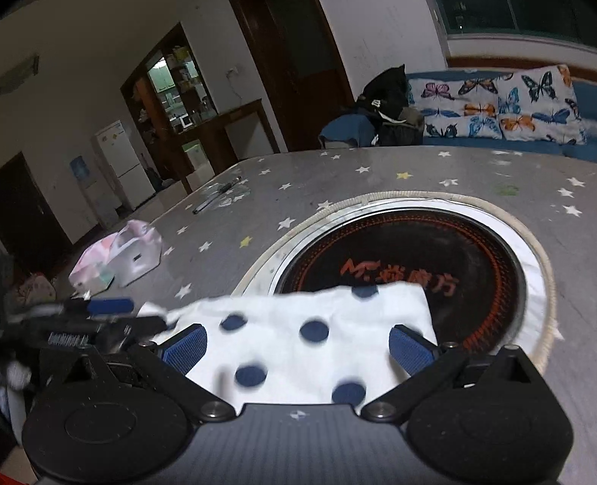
Operator: Tell me whether point [376, 37] is closer to the camera than point [297, 172]. Write 1 for yes and 0 for no.
Robot: 0
Operator: depth of point [182, 56]
No need to be exact.
Robot: 263cm
Operator: Looking at this photo, would you say point [215, 292] is nearer to the camera than point [360, 385]? Write 1 for yes and 0 for no.
Robot: 0
Operator: What is the direct line distance between point [182, 56] and point [376, 37]? No need to be exact.
Robot: 233cm
Operator: What's the depth to point [417, 391]? No need to be exact.
Robot: 6cm
